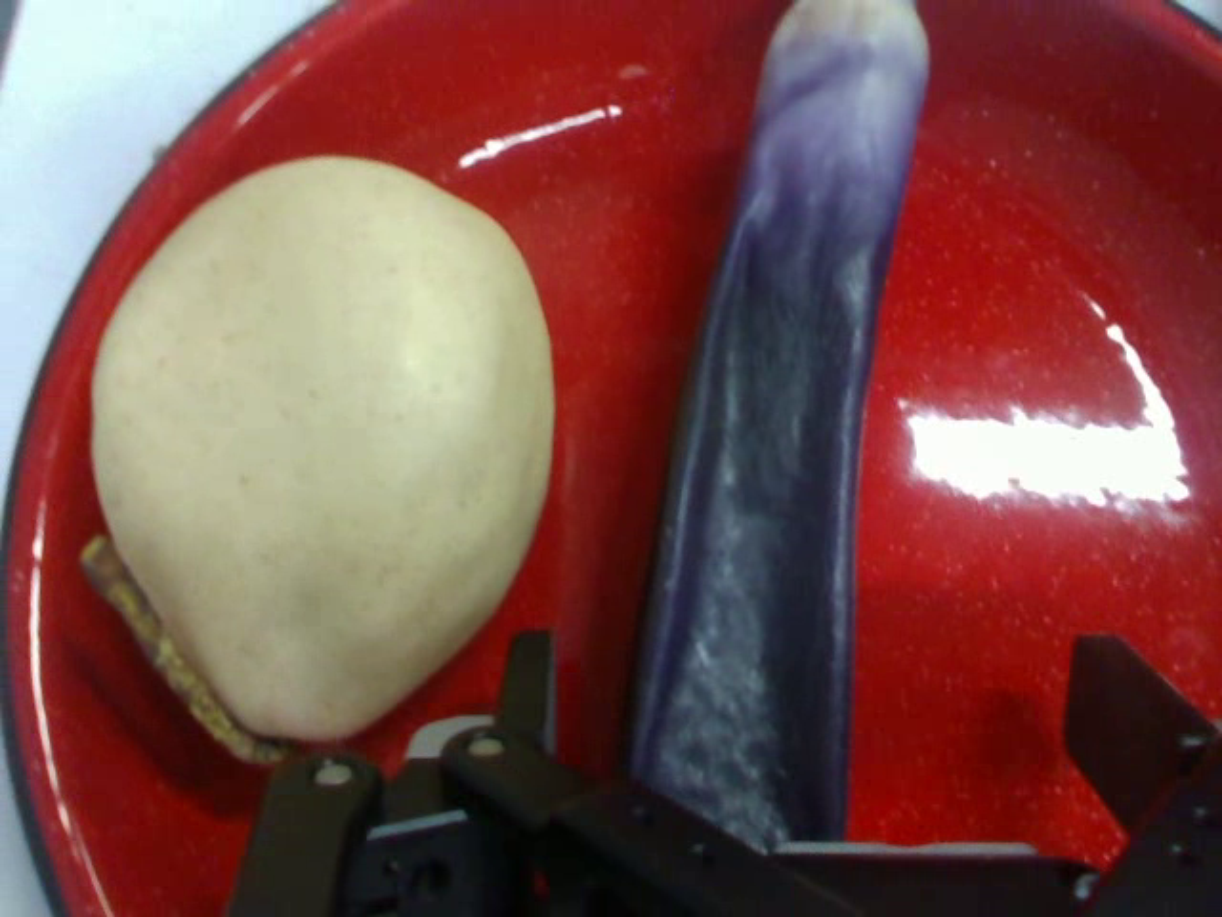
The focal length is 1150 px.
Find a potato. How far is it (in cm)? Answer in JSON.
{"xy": [325, 400], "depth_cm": 16.6}
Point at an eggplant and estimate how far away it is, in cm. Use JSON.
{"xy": [745, 663], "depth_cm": 17.5}
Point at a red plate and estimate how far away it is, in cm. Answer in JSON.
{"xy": [1041, 488], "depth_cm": 22.1}
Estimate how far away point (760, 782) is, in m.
0.17
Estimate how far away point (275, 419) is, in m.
0.17
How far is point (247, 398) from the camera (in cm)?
16.8
